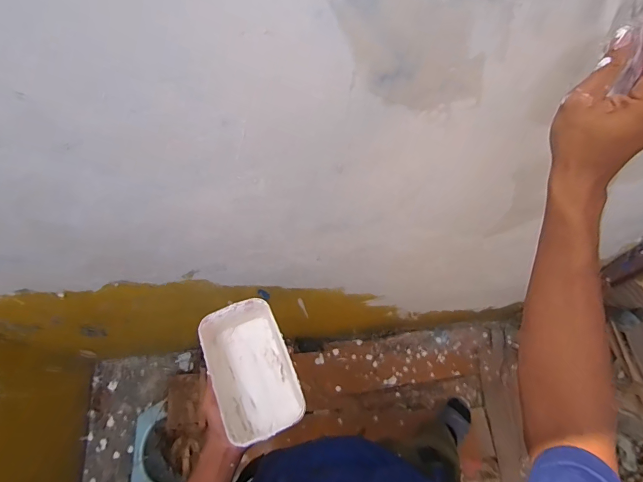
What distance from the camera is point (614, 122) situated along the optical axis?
0.924ft

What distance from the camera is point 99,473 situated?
1.280 meters

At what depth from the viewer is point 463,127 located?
1.564 ft

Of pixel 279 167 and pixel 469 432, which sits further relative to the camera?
pixel 469 432

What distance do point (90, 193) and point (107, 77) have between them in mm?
222

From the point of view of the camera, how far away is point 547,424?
347mm

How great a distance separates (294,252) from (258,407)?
30.4cm

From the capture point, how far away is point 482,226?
787 millimetres

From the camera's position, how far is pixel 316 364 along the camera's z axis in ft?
4.738

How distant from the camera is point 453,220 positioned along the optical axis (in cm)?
74.3

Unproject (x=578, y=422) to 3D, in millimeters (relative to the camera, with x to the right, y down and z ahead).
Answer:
(216, 153, 323)

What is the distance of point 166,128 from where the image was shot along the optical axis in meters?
0.424

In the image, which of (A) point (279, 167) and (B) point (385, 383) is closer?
(A) point (279, 167)

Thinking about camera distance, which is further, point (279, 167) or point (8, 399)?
point (8, 399)

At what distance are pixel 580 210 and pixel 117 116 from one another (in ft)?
1.506

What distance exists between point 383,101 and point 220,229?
1.155 ft

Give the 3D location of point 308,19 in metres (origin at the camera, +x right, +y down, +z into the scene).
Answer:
(-0.012, -0.191, 0.331)

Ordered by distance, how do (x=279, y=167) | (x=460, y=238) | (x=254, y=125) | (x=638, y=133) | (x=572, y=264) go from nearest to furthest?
(x=638, y=133) < (x=572, y=264) < (x=254, y=125) < (x=279, y=167) < (x=460, y=238)

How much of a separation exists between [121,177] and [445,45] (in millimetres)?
421

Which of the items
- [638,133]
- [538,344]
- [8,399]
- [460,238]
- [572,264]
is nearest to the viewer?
[638,133]

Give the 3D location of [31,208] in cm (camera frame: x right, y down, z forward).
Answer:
(-41.2, -4.6, 54.5)

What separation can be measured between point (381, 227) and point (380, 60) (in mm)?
357

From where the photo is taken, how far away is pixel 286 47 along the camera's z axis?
352mm
